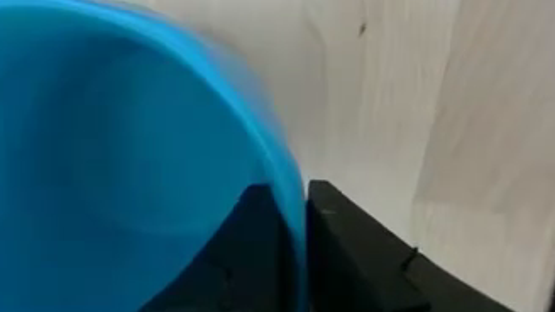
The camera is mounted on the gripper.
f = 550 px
what is distance of the surface at column 479, row 92 to the camera Answer: About 7.2 inches.
Estimate how far the surface at column 401, row 116 lies from the surface at column 181, row 12 in the physical scene. Answer: About 3.2 inches.
Estimate the camera's range to the surface at column 149, row 219. Answer: About 6.6 inches.
Give me the depth of the surface at column 401, row 116. Answer: About 7.4 inches.
What's the distance between the surface at column 494, row 72 and the surface at column 533, row 250? Answer: About 2.4 inches.
Which one is less deep in the scene, the surface at column 271, row 300 or the surface at column 181, row 12? Answer: The surface at column 271, row 300.
Estimate how far from the lens the surface at column 533, row 250 is. Answer: About 7.6 inches.
